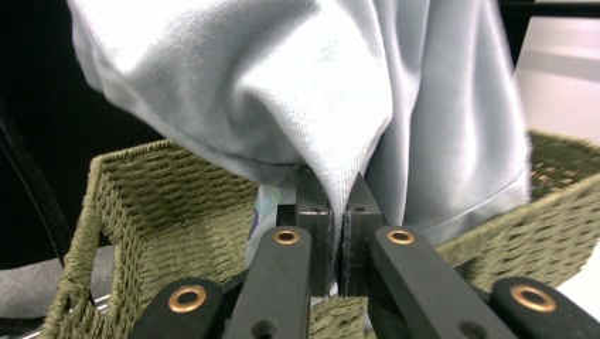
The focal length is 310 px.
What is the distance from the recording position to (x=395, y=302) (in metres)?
0.063

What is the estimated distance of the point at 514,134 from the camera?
0.552 feet

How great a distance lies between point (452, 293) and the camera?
53 mm

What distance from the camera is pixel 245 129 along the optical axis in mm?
98

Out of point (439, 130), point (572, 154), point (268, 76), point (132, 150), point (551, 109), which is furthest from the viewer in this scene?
point (551, 109)

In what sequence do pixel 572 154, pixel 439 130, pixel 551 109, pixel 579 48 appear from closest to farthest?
pixel 439 130
pixel 572 154
pixel 579 48
pixel 551 109

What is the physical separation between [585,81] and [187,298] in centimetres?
159.9

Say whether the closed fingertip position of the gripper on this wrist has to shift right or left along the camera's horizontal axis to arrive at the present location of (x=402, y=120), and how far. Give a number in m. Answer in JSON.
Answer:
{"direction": "right", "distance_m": 0.031}

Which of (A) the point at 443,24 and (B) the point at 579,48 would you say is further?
(B) the point at 579,48

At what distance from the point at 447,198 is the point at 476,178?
21mm

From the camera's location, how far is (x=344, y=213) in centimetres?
8.5

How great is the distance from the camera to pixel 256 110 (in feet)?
0.302

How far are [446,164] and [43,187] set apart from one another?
0.253 metres

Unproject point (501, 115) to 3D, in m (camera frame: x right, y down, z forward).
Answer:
(0.110, -0.029, 0.166)

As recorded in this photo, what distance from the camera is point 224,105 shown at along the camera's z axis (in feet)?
0.307

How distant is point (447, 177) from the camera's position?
16.4 cm

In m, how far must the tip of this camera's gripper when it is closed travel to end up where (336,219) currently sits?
0.029

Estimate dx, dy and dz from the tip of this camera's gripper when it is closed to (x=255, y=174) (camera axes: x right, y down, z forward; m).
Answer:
(-0.026, -0.005, 0.005)

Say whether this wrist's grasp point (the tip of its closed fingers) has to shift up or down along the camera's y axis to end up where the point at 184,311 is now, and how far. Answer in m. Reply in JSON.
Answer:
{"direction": "down", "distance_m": 0.018}

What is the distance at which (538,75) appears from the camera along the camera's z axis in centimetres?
129.0

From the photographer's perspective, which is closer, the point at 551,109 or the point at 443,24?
the point at 443,24

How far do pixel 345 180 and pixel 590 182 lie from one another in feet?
0.685

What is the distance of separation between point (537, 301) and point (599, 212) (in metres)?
0.244

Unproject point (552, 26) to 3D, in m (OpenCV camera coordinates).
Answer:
(0.994, -0.563, 1.201)

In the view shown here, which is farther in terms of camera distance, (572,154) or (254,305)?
(572,154)

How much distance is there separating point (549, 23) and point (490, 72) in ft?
4.814

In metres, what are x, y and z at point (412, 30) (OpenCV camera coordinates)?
(0.042, -0.052, 0.113)
